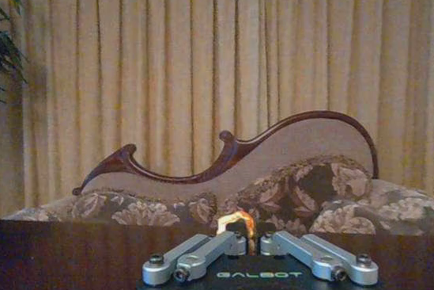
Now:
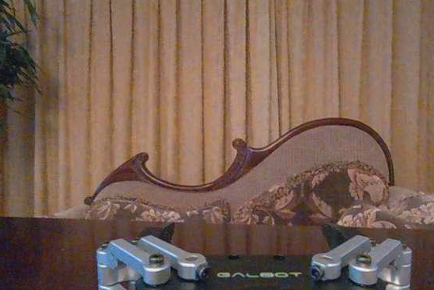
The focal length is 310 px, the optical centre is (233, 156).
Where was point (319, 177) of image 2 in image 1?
[304, 171]
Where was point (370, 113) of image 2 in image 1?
[357, 106]
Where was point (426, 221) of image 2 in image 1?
[402, 217]
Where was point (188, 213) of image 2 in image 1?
[175, 205]
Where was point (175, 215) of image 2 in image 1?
[161, 207]
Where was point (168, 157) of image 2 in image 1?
[157, 147]
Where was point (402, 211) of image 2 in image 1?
[382, 205]
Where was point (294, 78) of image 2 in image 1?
[283, 69]
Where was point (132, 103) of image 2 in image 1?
[120, 93]
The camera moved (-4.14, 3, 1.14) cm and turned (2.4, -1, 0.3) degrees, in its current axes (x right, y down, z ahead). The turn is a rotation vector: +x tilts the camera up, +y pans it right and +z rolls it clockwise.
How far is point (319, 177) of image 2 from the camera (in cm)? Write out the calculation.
In image 1: (304, 171)
Lens distortion: small
Corrected for the turn = (304, 171) rotated by (-2.4, 1, -0.3) degrees = (310, 184)
Parallax in x = 310 − 319 = -9 px, too small to triangulate
Estimated depth ≈ 137.4 cm
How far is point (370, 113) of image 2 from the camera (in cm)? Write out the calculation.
In image 1: (357, 106)
Lens distortion: small
Corrected for the turn = (357, 106) rotated by (-2.4, 1, -0.3) degrees = (362, 118)
Parallax in x = 362 − 370 = -8 px, too small to triangulate
Estimated depth ≈ 211.0 cm
